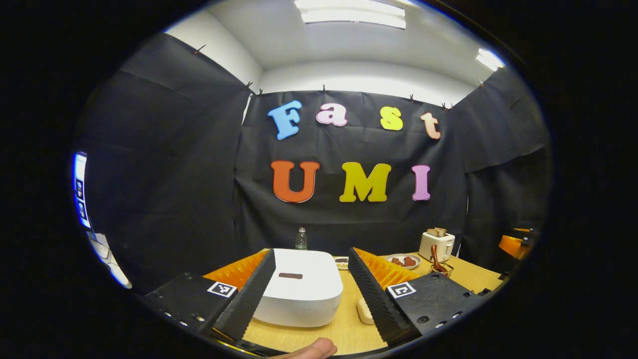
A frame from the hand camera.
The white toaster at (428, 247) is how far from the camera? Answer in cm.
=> Approx. 62.4 cm.
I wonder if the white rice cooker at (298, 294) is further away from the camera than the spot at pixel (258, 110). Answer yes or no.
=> No.
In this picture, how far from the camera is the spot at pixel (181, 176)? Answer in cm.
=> Approx. 60.4 cm.
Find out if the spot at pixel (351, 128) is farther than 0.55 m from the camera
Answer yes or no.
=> Yes.
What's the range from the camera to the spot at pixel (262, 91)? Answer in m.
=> Approx. 1.135 m.
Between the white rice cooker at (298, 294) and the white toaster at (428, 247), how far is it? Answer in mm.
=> Approx. 753 mm.
